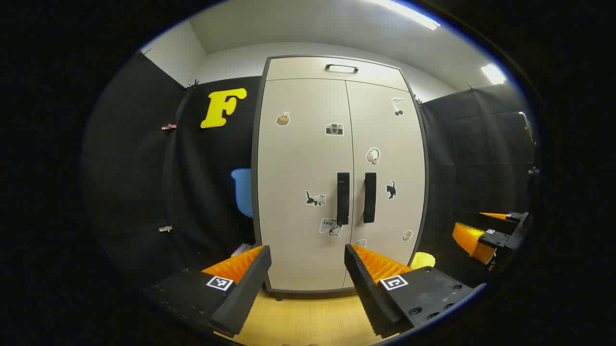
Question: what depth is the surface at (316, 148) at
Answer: 37.2 cm.

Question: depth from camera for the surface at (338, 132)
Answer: 37.3 cm.

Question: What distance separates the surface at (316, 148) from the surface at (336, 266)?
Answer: 38.7 cm.

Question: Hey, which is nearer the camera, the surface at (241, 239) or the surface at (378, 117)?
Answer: The surface at (378, 117).

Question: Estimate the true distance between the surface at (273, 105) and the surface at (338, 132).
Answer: 19.5 cm.

